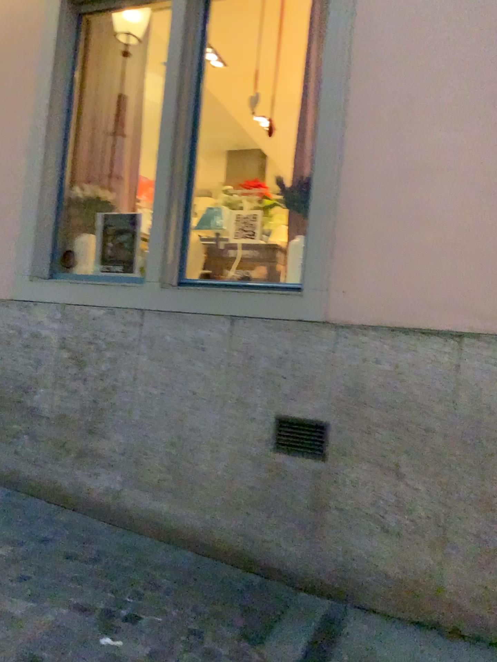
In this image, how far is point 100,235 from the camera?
12.5ft

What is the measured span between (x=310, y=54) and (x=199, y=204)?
1.28m

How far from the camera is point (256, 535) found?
298cm

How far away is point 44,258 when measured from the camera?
384 centimetres

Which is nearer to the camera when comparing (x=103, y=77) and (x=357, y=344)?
(x=357, y=344)

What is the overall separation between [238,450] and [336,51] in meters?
2.30

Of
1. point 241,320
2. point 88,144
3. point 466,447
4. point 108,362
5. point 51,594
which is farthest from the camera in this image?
point 88,144

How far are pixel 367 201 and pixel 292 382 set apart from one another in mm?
1058

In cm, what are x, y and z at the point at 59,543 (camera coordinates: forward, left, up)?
(294, 101, -118)

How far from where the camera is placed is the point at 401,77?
2.91 m

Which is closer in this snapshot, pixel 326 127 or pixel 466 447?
pixel 466 447

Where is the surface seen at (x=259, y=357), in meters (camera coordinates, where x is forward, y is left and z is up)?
(3.08, -0.06, -0.19)

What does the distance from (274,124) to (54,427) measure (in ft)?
8.29

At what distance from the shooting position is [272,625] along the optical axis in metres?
2.44

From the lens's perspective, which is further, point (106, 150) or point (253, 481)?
point (106, 150)

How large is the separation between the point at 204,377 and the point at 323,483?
89 cm

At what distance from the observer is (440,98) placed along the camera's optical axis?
9.27 ft

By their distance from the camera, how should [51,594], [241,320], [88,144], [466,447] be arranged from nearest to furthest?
1. [51,594]
2. [466,447]
3. [241,320]
4. [88,144]

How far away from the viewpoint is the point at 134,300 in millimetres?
3430

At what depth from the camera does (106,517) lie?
3.33 metres

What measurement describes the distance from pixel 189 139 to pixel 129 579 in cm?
261

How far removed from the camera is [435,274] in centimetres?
278

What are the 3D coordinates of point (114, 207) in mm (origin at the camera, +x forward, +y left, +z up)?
(4168, 1018, 891)
